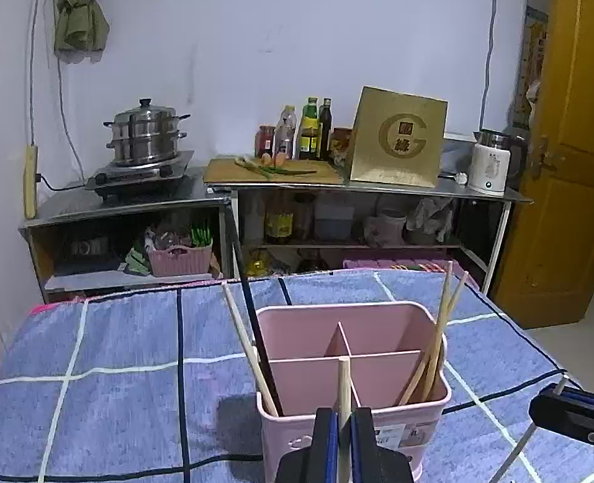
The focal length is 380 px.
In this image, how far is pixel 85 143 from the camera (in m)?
1.438

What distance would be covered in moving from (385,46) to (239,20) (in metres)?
0.607

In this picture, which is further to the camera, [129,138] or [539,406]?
[129,138]

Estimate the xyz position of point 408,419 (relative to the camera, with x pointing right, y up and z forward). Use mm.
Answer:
(81, -130, 251)

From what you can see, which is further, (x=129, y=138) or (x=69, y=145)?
(x=69, y=145)

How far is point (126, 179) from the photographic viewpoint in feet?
3.669

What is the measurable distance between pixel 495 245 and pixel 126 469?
1458mm

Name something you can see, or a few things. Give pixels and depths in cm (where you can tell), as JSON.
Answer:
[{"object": "yellow door", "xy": [568, 165], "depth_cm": 134.1}, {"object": "wooden chopstick", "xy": [345, 383]}, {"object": "steamer pot", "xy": [146, 134], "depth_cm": 118.6}, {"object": "kettle", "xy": [491, 168], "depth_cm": 124.0}, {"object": "pink divided caddy", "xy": [351, 333], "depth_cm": 32.6}]

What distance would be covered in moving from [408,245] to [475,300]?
3.397 ft

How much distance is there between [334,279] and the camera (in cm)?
61.8

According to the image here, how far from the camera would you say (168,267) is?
1.217 m

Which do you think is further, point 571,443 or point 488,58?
point 488,58

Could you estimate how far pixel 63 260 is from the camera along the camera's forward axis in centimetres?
123.0

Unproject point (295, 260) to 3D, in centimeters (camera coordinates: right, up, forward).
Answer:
(-0.5, -8.2, 168.9)

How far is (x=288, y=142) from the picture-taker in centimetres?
154.9

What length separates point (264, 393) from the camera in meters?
0.260

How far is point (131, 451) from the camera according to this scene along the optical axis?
0.311 m

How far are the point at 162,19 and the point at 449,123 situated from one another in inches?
52.34
